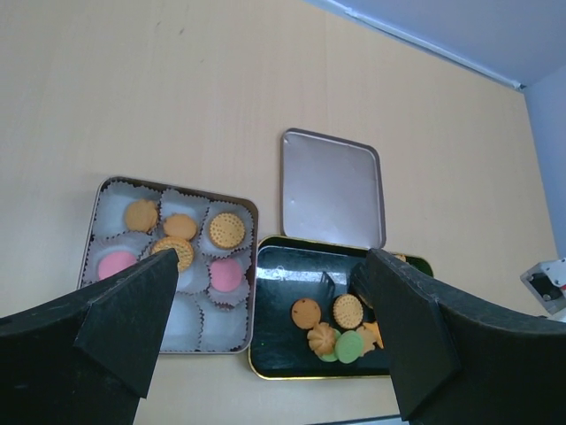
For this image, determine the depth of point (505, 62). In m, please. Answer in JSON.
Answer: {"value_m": 0.824}
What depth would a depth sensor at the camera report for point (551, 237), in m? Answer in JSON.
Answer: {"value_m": 0.769}
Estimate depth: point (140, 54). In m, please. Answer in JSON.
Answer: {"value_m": 0.471}
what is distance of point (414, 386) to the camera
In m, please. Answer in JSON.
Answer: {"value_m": 0.099}
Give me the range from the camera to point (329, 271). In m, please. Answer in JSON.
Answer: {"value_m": 0.505}
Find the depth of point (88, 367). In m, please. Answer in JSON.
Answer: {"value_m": 0.084}
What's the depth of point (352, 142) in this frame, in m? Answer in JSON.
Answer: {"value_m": 0.586}
